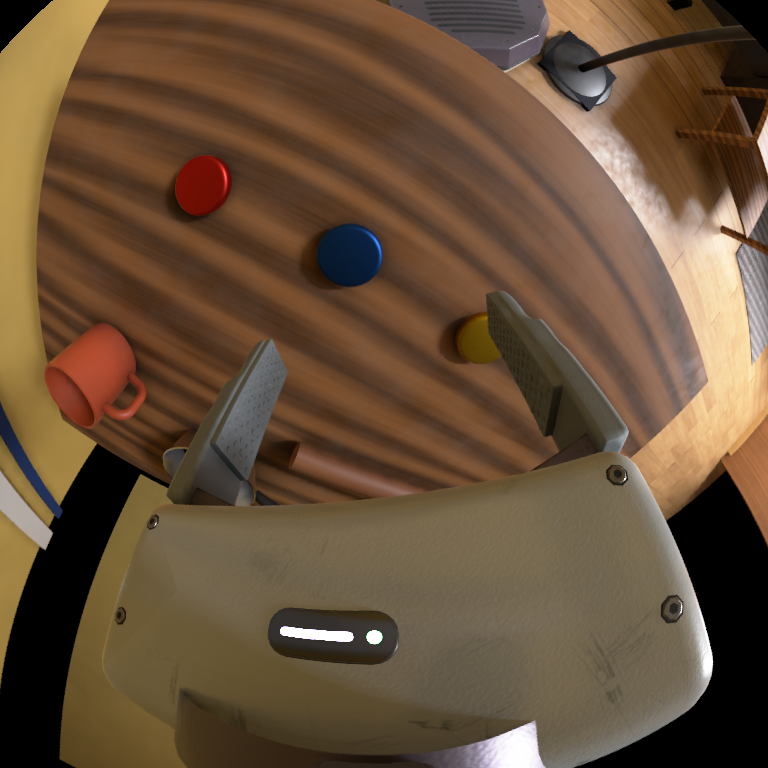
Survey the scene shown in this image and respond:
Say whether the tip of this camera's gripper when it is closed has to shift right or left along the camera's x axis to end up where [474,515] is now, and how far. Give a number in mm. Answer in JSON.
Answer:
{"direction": "right", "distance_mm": 16}

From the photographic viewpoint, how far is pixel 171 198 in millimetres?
182

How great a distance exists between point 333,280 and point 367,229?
4.9cm

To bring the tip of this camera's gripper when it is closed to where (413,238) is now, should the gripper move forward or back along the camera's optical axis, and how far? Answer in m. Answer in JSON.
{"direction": "forward", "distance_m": 0.074}

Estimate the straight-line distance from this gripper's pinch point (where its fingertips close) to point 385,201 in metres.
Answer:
0.126

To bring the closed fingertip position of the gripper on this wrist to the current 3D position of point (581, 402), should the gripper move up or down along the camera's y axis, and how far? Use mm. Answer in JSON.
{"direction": "down", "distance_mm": 29}

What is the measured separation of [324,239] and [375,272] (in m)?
0.047

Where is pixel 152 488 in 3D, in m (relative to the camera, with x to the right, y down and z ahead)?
(-1.972, 0.890, 1.975)

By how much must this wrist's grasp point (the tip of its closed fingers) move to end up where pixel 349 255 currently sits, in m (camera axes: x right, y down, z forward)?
(-0.024, -0.074, 0.074)

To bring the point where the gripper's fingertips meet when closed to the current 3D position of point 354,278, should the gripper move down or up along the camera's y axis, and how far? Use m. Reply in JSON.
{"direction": "up", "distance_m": 0.059}

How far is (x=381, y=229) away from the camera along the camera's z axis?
21.4 cm

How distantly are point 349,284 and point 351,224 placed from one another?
48mm

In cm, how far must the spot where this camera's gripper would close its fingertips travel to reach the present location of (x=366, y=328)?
12.6

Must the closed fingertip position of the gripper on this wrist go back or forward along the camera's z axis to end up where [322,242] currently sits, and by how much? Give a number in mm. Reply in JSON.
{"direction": "forward", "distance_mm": 67}

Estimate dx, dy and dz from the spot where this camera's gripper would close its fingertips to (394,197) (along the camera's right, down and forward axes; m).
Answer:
(0.010, -0.115, 0.054)

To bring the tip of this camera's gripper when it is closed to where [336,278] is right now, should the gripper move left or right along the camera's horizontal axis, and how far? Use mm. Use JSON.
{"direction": "left", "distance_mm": 35}

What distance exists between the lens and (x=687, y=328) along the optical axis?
0.253 m

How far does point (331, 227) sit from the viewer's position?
0.697ft

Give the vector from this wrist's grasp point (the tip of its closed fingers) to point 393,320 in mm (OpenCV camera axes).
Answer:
(11, -32, 119)

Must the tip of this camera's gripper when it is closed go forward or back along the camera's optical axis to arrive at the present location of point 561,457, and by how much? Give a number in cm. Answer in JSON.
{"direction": "back", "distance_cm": 8.3}
